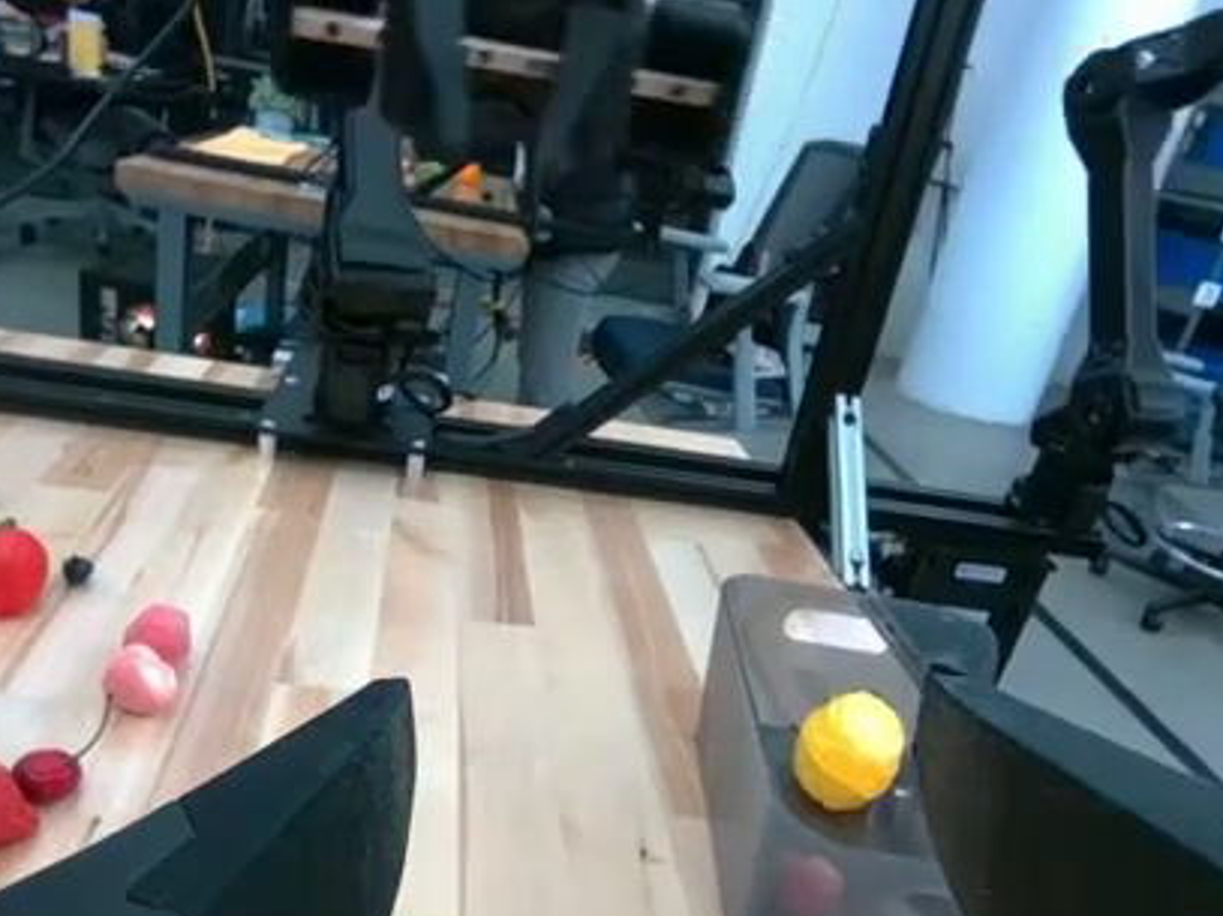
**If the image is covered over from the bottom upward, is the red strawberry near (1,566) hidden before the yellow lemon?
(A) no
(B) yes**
A

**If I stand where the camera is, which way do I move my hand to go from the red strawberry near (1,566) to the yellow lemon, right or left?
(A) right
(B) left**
A

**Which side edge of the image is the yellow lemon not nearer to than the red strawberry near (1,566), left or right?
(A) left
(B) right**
A

